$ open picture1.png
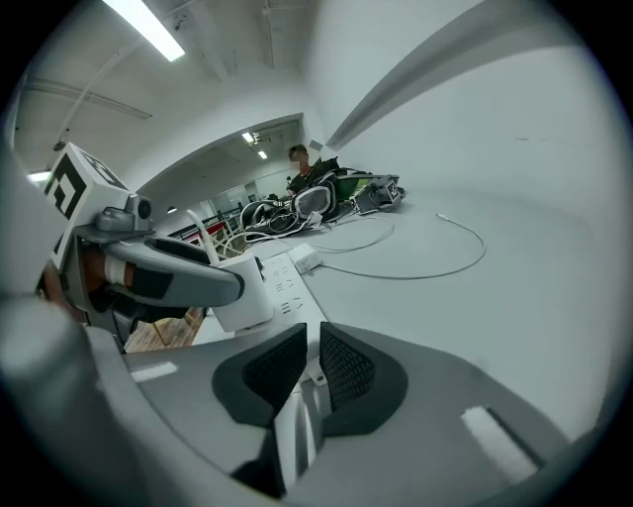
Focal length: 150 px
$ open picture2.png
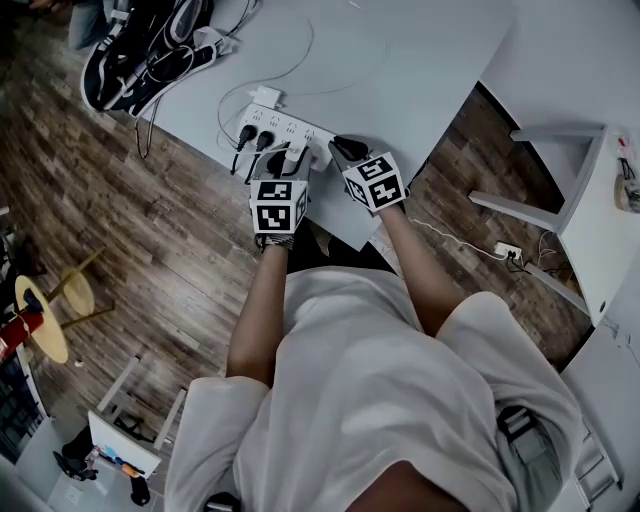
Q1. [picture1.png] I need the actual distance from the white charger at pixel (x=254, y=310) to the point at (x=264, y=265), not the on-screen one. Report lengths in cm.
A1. 14.8 cm.

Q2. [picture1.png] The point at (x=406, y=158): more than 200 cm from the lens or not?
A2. No.

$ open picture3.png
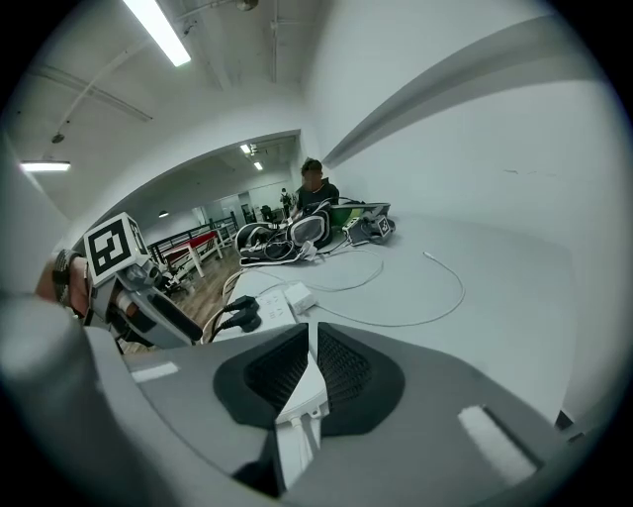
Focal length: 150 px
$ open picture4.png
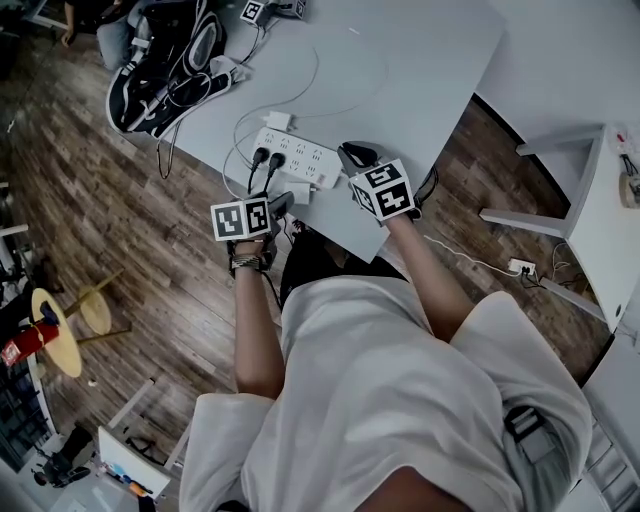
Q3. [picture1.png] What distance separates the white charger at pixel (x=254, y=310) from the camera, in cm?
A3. 11.8 cm.

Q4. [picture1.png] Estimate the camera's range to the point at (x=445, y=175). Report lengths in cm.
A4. 67.1 cm.

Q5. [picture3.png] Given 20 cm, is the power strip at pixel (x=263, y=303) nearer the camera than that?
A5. No.

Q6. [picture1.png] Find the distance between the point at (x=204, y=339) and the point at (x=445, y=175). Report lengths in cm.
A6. 119.7 cm.

